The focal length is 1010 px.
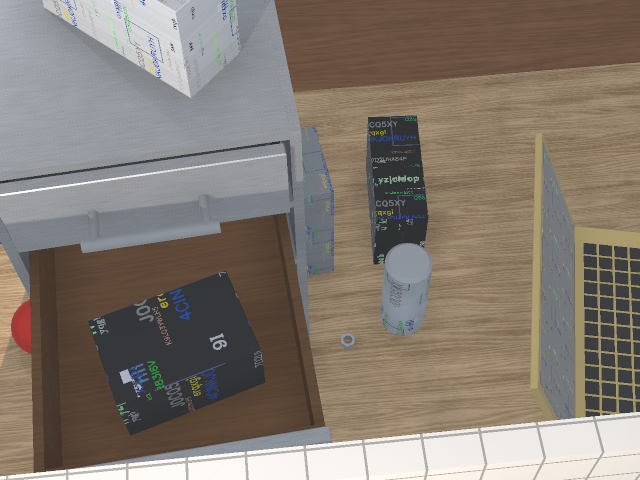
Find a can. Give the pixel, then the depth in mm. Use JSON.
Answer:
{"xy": [405, 288], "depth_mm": 1118}

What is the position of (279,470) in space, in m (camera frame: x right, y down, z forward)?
(-0.021, 0.119, 0.523)

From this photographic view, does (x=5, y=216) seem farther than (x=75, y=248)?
No

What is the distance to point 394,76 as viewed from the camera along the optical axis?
8.610 ft

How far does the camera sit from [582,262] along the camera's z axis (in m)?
1.257

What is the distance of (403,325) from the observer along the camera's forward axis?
3.910 feet

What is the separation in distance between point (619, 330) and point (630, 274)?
0.269 feet

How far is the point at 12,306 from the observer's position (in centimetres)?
124.6

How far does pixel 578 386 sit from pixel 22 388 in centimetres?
64.9

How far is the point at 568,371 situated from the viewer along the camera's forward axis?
3.720ft

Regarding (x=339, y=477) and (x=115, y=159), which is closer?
(x=339, y=477)

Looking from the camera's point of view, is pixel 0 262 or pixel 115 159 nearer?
pixel 115 159

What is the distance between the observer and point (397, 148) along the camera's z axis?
1240 millimetres

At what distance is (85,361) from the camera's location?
88.1 centimetres

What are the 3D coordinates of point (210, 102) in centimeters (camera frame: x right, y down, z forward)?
(-8.6, -10.9, 79.7)

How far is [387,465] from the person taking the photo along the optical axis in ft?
1.717

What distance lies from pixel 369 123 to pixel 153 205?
19.92 inches

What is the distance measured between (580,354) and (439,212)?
0.852 ft
